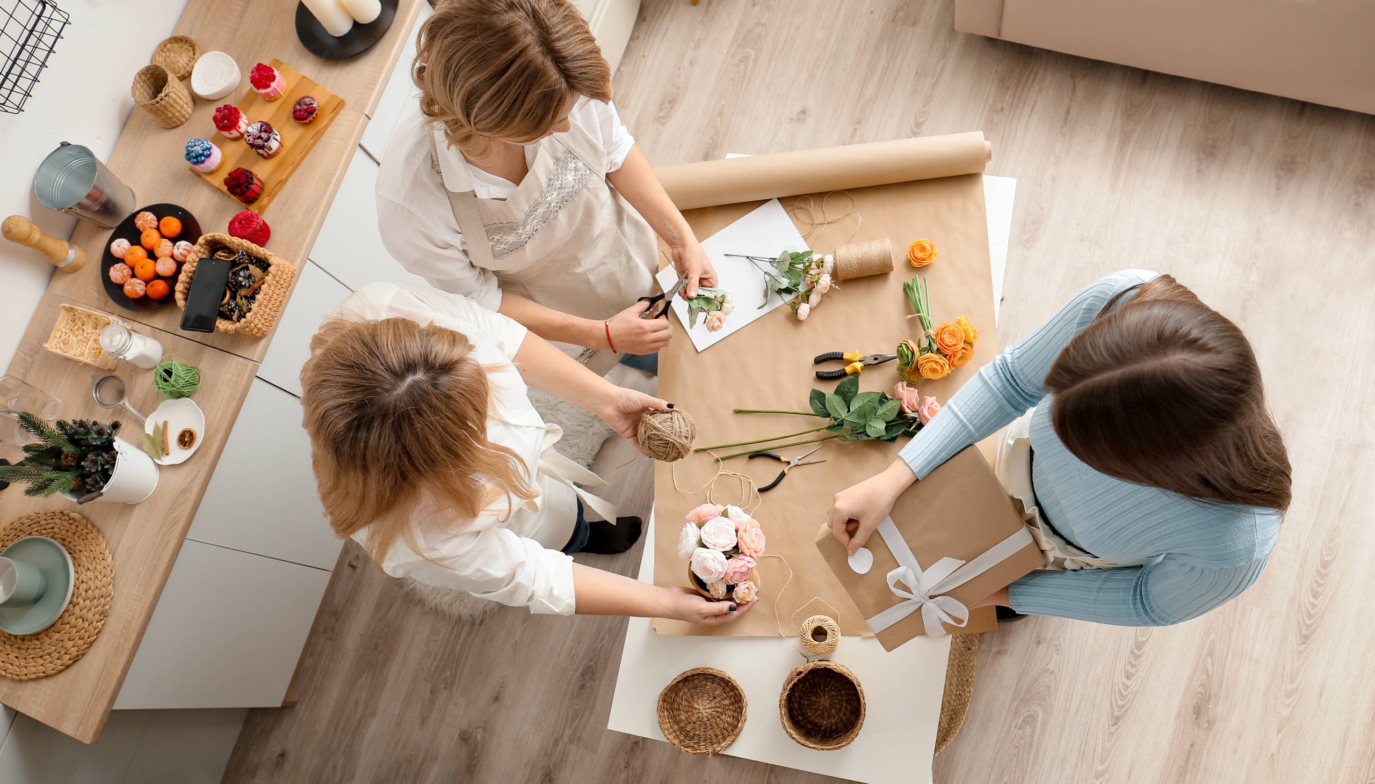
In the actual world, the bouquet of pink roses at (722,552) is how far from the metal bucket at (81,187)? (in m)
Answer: 1.46
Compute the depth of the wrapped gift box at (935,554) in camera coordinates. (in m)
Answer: 1.35
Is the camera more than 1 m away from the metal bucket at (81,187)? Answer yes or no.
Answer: yes
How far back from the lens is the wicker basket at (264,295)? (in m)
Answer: 1.73
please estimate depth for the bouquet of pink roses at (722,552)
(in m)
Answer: 1.37
